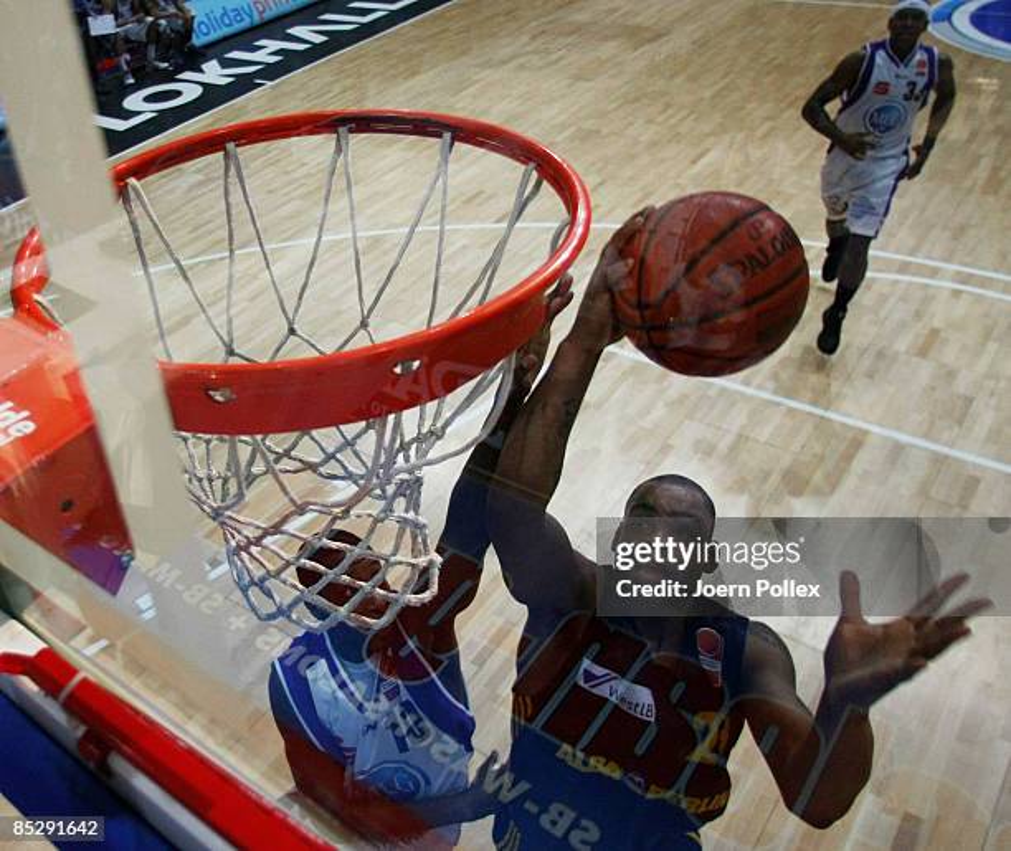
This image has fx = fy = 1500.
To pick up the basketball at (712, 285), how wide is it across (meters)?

~0.247 m

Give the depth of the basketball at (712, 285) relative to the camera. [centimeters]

~200.0 cm

